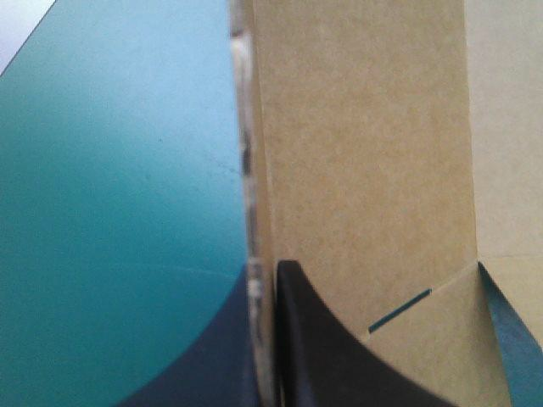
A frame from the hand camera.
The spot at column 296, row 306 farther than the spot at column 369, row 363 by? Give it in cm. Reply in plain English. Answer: Looks like 2.1 centimetres.
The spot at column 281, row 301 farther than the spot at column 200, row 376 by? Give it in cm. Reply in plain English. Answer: Looks like 3.2 centimetres.
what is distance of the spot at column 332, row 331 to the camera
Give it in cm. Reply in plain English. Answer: The camera is 8.1 centimetres from the spot at column 332, row 331.
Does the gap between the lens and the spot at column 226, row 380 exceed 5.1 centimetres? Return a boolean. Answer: True
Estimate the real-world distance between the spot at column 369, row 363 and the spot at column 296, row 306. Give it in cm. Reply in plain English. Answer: ~2.3 centimetres
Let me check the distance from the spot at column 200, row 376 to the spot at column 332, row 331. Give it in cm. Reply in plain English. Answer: Close to 2.7 centimetres.
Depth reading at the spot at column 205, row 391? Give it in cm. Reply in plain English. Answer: It's roughly 6.2 centimetres from the lens.
